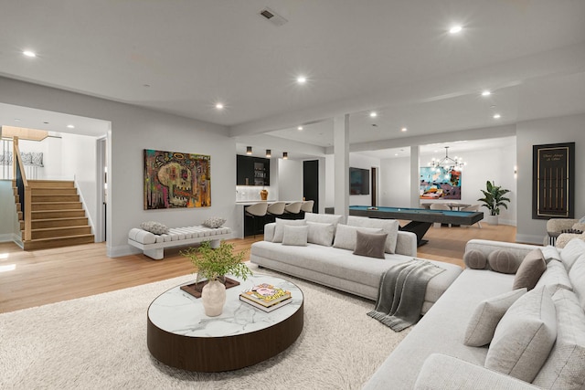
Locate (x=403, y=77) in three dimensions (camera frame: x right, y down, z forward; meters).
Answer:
(1.53, -1.63, 3.99)

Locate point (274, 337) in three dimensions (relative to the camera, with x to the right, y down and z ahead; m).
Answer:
(-0.13, 1.02, 2.07)

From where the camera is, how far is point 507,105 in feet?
17.4

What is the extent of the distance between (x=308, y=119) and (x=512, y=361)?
485cm

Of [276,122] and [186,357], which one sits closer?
[186,357]

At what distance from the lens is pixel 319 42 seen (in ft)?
10.1

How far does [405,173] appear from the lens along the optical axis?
12.7 metres

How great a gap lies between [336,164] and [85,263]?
4.53m

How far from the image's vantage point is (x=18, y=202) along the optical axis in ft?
20.8

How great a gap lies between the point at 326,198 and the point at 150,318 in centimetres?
857

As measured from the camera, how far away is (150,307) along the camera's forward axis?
2.31m

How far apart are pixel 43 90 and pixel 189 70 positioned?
2492mm

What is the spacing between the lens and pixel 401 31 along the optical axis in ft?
9.34

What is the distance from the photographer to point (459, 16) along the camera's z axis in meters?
2.60

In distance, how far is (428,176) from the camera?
11.8 meters

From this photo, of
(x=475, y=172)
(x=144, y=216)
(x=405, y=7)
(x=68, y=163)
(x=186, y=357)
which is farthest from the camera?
(x=475, y=172)

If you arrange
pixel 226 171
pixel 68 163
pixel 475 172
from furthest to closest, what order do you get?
pixel 475 172 → pixel 68 163 → pixel 226 171

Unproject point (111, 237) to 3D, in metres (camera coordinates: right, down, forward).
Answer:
(-3.22, 0.75, 5.16)

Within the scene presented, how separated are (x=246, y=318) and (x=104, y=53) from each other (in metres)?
3.31

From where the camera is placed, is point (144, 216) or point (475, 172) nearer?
point (144, 216)

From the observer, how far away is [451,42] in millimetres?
3053

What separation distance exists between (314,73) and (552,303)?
3.44m
